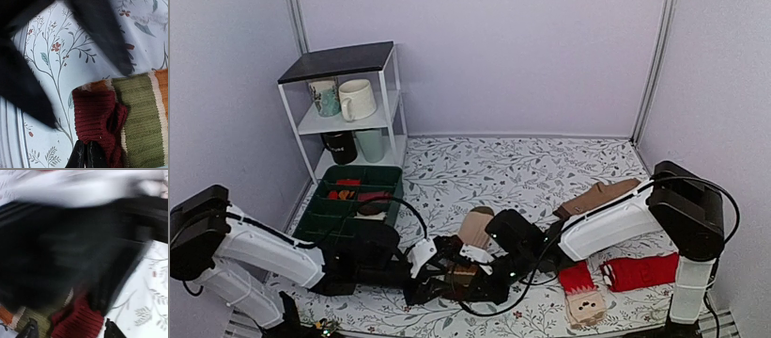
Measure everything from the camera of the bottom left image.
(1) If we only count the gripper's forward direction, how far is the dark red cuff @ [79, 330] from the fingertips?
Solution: Close to 0.7 in.
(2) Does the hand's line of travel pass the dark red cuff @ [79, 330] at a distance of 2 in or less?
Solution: yes
